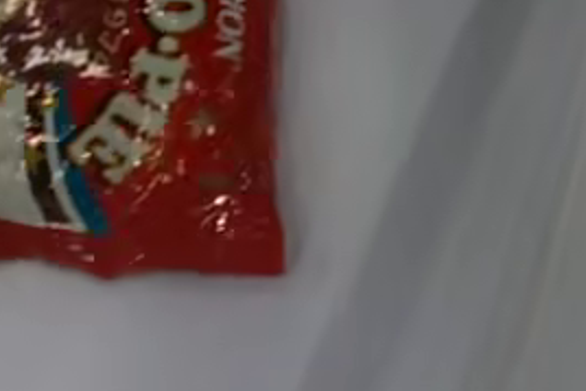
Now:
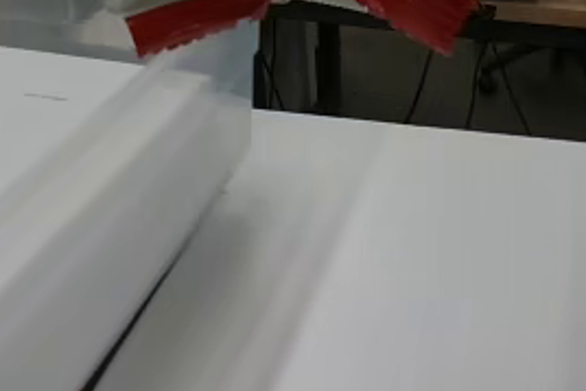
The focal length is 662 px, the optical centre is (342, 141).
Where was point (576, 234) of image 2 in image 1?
out of view
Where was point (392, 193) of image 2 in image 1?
out of view
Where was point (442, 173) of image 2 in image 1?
out of view
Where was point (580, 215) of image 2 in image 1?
out of view
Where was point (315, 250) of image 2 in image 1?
out of view
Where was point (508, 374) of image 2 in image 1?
out of view
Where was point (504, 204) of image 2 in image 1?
out of view
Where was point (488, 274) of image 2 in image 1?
out of view
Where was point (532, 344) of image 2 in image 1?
out of view
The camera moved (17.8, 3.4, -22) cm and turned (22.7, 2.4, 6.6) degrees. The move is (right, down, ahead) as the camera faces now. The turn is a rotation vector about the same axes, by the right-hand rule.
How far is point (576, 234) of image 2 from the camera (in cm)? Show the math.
Match in image 1: out of view, so can't triangulate
Estimated depth ≈ 49.7 cm
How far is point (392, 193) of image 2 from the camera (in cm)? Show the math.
Match in image 1: out of view, so can't triangulate
Estimated depth ≈ 53.6 cm
